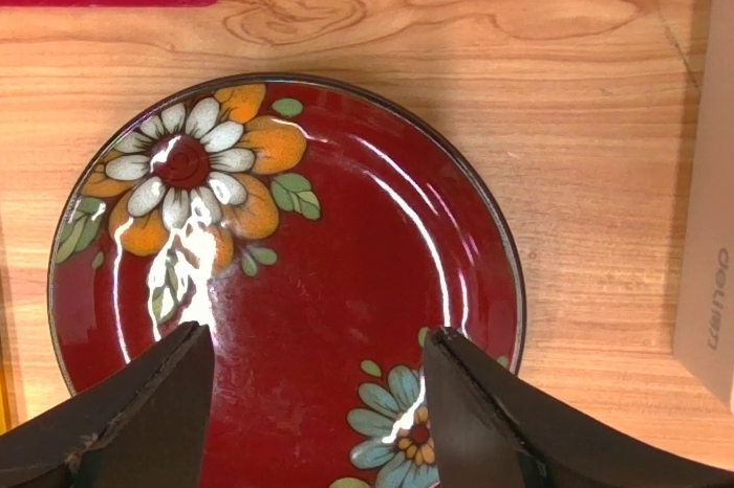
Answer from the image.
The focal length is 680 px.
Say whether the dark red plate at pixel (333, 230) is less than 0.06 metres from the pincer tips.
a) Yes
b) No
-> b) No
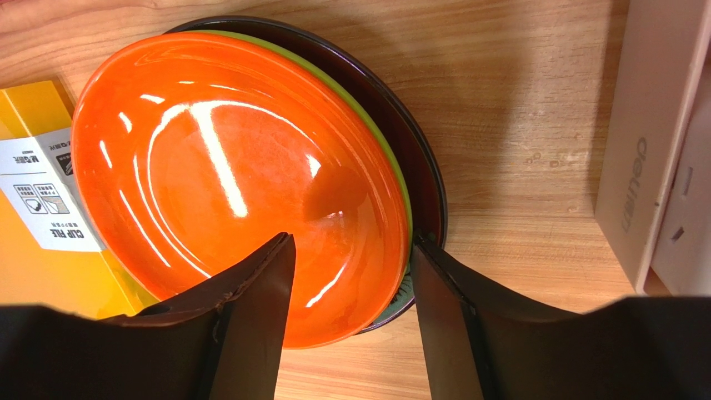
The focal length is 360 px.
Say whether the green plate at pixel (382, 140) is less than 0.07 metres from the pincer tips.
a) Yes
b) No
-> a) Yes
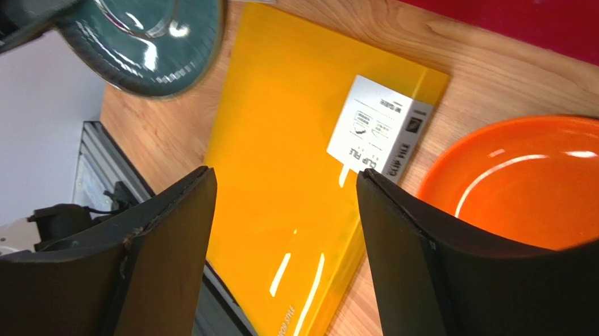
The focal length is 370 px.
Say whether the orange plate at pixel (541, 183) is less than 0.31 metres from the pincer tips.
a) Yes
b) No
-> a) Yes
